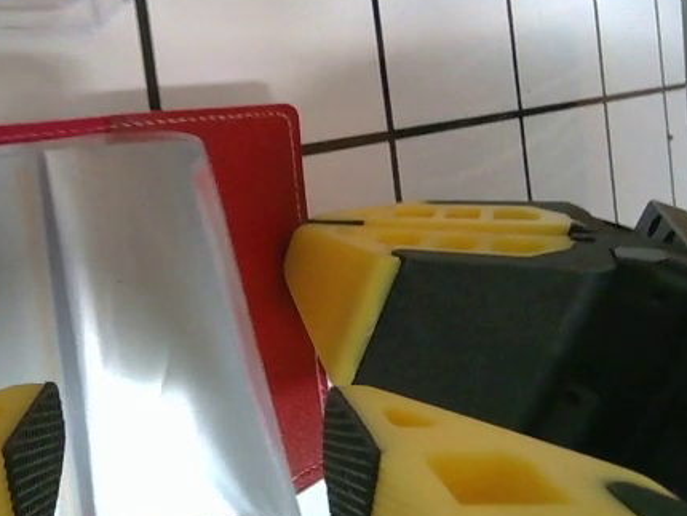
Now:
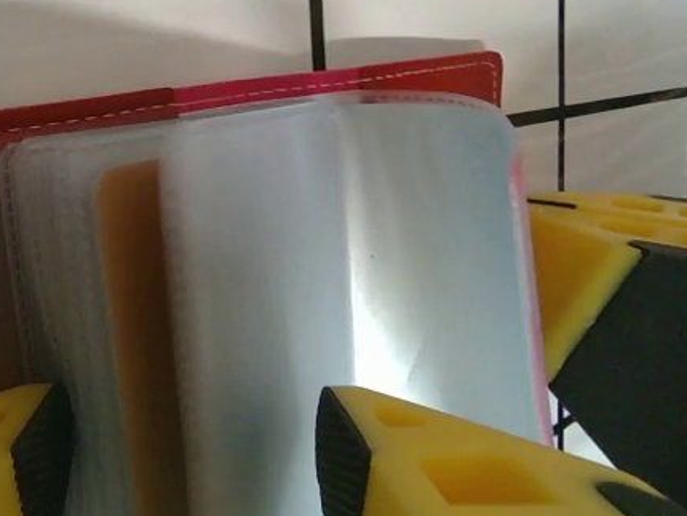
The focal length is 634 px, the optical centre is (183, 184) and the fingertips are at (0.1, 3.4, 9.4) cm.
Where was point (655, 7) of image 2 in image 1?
[476, 44]
